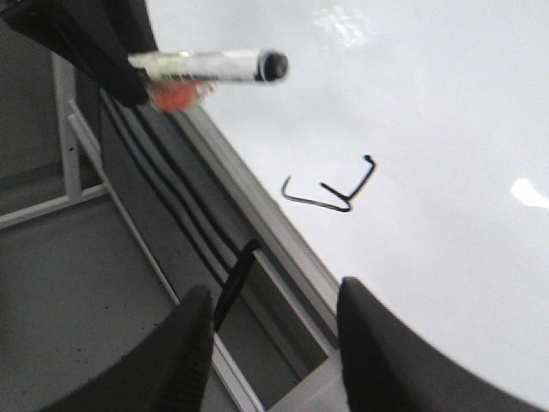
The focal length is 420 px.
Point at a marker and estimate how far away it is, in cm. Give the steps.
Location: (263, 66)
Endpoints: (208, 53), (208, 81)
Span in the image = 81 − 53 = 28 px
True span ≈ 1.2 cm
Distance = focal length × true span / span in the image = 420 × 1.2 / 28 = 18.0 cm
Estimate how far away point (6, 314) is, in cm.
99.5
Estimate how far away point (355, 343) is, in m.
0.096
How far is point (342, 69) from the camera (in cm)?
33.4
